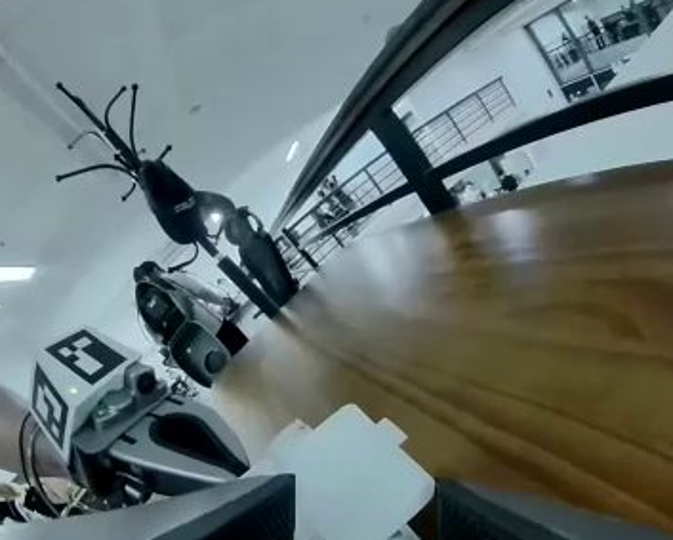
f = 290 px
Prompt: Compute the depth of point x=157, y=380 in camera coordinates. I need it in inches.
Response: 9.0 inches

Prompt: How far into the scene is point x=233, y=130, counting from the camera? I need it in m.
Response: 4.174 metres

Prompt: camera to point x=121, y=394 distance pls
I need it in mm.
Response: 196 millimetres

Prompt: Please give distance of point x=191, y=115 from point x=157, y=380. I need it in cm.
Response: 446.8 centimetres

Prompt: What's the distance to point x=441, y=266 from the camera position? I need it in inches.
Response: 13.2 inches

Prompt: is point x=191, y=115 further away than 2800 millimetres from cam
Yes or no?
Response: Yes

